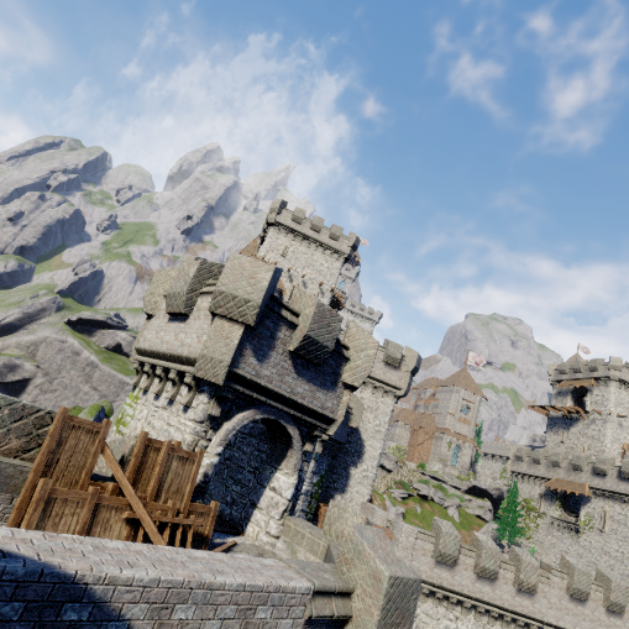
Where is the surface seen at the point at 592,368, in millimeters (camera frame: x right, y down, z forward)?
(40171, 7958, 59803)

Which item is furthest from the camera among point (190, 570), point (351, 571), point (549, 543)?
point (549, 543)

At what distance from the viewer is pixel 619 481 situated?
45316 mm

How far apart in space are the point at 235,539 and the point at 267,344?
6069mm

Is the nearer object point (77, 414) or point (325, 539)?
point (325, 539)

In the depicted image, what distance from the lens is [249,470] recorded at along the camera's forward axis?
45.7 ft

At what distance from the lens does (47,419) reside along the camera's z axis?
7746 mm

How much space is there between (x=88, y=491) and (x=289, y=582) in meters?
4.25

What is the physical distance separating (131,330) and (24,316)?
1883cm

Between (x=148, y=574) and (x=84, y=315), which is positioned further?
(x=84, y=315)

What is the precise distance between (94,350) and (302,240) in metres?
41.5

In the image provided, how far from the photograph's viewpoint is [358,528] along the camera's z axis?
8602mm

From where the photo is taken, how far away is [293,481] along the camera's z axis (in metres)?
12.5

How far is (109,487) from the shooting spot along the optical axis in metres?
8.03

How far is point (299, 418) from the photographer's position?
41.3 ft

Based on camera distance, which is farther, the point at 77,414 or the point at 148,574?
the point at 77,414

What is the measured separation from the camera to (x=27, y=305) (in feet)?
232

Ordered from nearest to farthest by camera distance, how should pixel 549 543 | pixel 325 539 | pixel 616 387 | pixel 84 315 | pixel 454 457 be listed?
pixel 325 539, pixel 549 543, pixel 616 387, pixel 84 315, pixel 454 457

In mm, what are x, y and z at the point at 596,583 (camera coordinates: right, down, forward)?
(18902, 18207, 27882)

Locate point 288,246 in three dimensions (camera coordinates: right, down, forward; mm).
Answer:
(-3247, -8089, 47215)

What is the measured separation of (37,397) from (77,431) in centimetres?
6590

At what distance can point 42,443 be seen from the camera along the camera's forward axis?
769 cm

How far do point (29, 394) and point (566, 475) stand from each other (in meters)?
77.4
